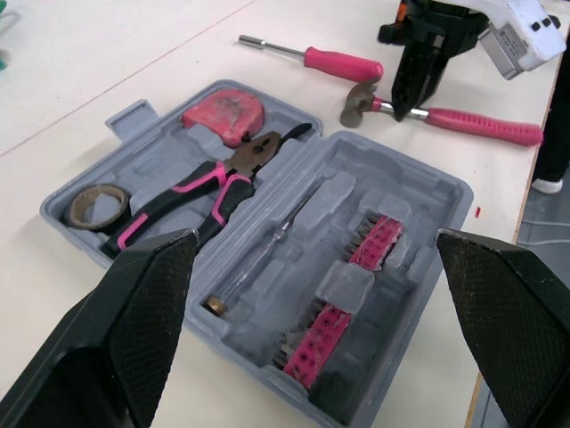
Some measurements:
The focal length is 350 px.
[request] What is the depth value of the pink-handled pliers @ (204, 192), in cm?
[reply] 26.1 centimeters.
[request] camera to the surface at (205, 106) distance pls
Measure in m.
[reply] 0.309 meters.
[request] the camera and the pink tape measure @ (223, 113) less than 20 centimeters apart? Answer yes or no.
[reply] No.
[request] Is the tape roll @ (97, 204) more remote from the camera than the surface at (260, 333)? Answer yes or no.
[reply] Yes.
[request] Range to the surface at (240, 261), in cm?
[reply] 22.4 centimeters.
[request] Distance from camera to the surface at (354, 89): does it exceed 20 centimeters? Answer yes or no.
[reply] Yes.
